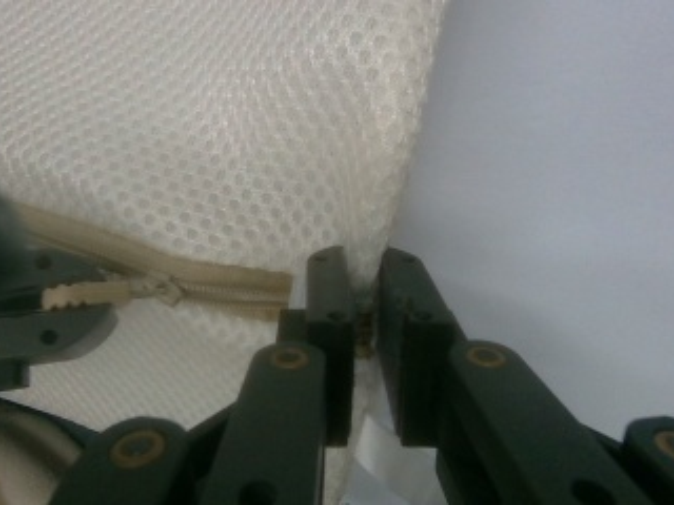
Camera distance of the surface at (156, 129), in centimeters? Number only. 11.7
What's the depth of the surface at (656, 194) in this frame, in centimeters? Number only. 12.9
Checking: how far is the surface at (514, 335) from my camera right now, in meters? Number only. 0.143
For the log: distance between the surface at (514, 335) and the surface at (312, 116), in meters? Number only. 0.092
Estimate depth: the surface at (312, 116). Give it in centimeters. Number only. 10.0
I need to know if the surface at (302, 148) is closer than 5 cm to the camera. no
